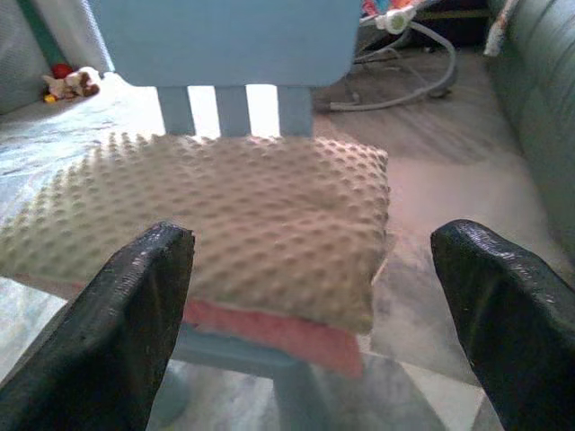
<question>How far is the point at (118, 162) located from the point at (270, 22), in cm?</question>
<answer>approx. 25.6 centimetres</answer>
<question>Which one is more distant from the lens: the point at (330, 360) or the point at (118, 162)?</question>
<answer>the point at (118, 162)</answer>
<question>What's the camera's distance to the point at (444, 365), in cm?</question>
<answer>approx. 65.6 centimetres</answer>
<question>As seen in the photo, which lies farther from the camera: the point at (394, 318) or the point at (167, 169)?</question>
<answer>the point at (394, 318)</answer>
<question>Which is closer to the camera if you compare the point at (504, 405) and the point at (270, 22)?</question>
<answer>the point at (504, 405)</answer>
